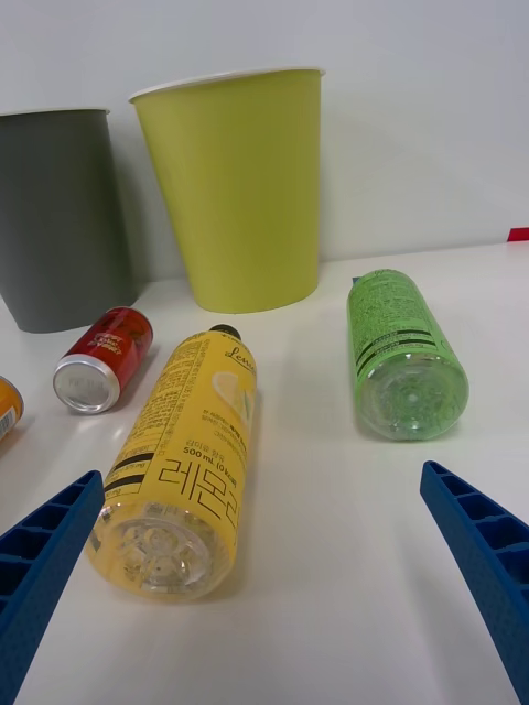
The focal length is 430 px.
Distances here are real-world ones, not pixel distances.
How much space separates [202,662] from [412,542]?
106 mm

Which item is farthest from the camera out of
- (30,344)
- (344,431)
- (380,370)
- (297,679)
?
(30,344)

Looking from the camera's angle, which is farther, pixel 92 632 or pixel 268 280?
pixel 268 280

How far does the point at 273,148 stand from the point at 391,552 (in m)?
0.366

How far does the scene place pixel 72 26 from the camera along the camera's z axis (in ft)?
1.644

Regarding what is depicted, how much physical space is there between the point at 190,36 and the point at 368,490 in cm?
54.0

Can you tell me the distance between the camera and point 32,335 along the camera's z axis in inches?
20.53

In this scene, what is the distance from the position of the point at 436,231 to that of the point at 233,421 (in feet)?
1.671

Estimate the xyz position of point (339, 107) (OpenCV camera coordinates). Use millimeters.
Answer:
(96, -308, 536)

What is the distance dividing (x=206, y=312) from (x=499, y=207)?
42.7cm

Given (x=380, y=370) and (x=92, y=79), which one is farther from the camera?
(x=92, y=79)

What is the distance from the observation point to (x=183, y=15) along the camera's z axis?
49.4 centimetres

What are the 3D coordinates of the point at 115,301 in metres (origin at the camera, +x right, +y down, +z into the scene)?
(-0.187, -0.066, 0.546)

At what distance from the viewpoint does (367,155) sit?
1.845ft

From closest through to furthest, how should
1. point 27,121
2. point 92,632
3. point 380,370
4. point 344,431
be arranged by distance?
point 92,632
point 380,370
point 344,431
point 27,121

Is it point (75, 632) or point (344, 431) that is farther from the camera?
point (344, 431)

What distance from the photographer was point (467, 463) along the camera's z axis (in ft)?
0.801

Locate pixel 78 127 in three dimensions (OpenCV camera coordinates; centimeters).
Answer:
(-19.0, -23.4, 44.1)

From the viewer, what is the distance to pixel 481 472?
0.237 meters

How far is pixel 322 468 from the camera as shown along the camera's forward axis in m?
0.255

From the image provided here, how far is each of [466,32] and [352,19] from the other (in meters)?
0.133

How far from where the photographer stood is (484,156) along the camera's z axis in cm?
55.9

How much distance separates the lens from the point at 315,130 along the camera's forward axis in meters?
0.453
